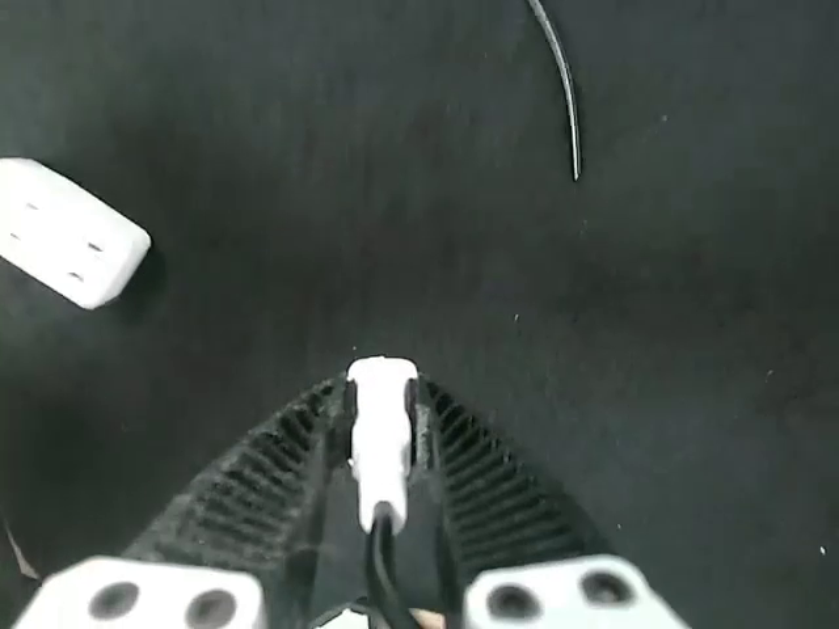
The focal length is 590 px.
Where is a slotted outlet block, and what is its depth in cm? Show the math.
Location: (67, 249)
Opposite edges: (30, 275), (84, 189)
Span in the image = sqrt((84 - 30)^2 + (275 - 189)^2) = 102 px
True span: about 3.4 cm
Depth = focal length * true span / span in the image = 590 * 3.4 / 102 = 19.7 cm
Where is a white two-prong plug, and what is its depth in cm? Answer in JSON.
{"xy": [382, 438], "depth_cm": 12.1}
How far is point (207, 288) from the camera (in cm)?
21.5
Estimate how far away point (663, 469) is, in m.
0.227
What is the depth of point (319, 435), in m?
0.108
